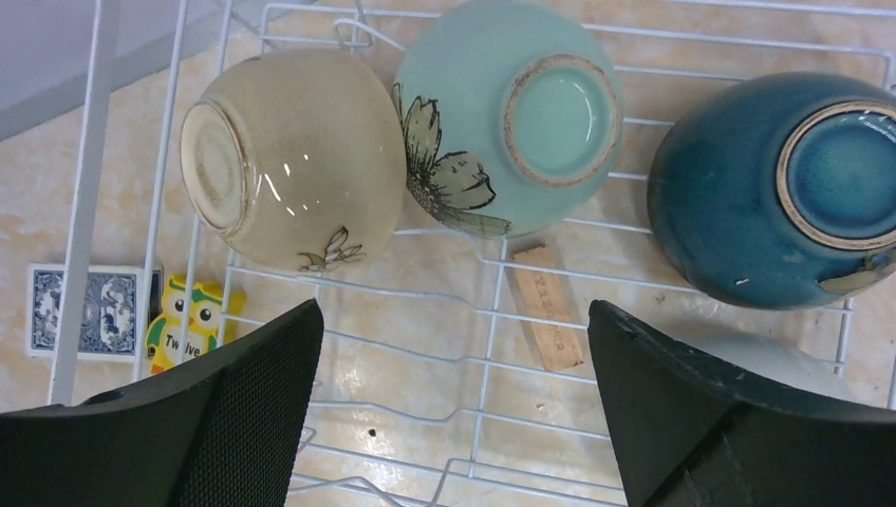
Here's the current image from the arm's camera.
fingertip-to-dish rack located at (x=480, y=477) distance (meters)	0.19
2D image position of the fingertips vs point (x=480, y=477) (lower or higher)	higher
